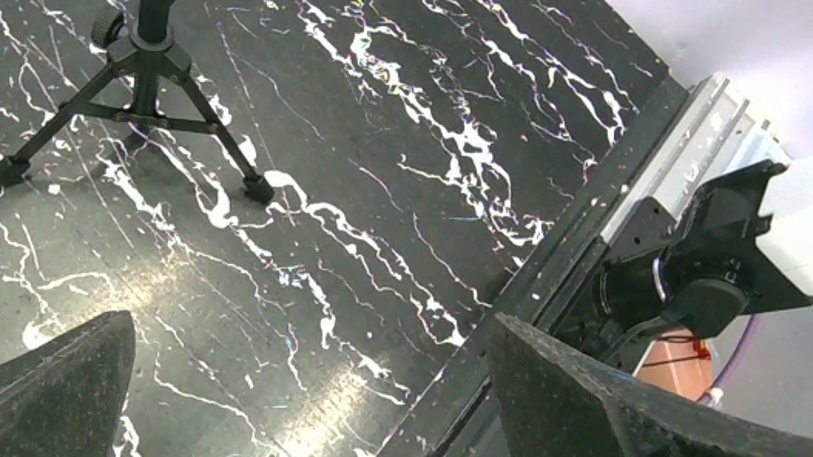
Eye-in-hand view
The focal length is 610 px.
Looking at this frame, how far are the fingertips from the tripod stand at <141, 50>?

8.5 inches

